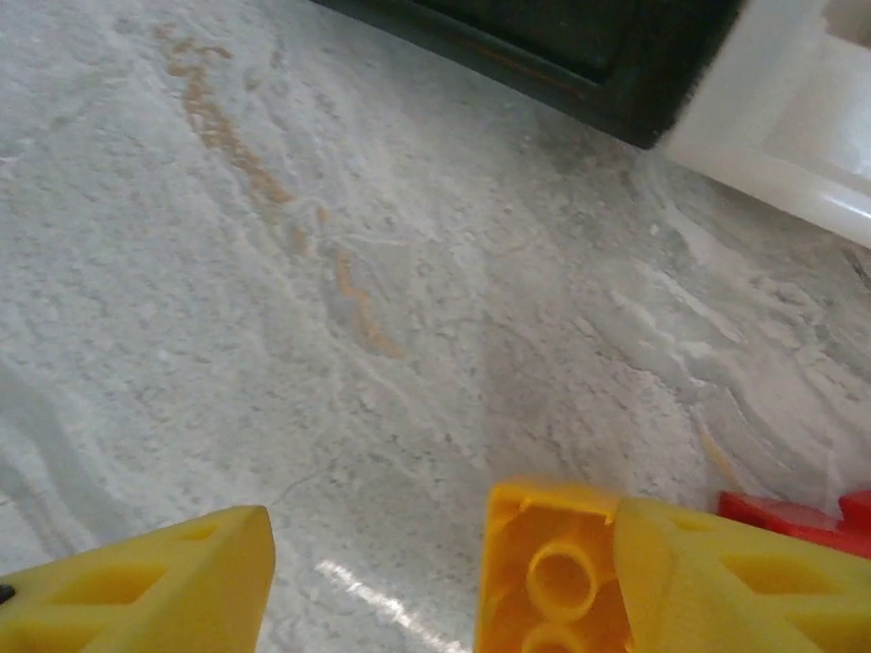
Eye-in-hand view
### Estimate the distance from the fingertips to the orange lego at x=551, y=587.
Around 33 mm

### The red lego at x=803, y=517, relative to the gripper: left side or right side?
Right

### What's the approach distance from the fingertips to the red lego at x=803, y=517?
Around 12 mm

